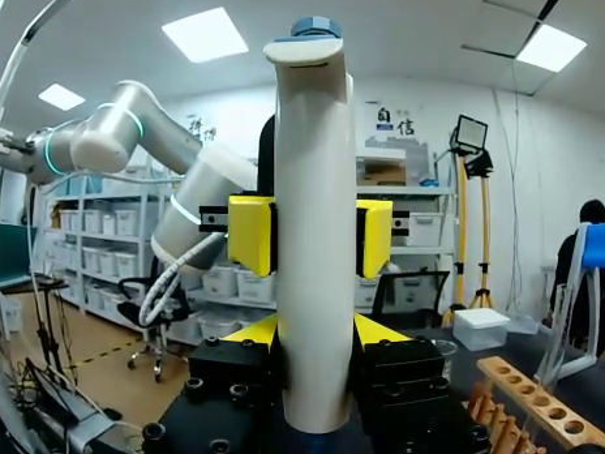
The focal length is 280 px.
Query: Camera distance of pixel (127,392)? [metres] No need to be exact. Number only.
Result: 1.2
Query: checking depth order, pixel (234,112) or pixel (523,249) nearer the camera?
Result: pixel (523,249)
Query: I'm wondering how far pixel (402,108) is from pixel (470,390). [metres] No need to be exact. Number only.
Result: 2.6
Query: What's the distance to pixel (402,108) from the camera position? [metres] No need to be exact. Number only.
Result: 2.4
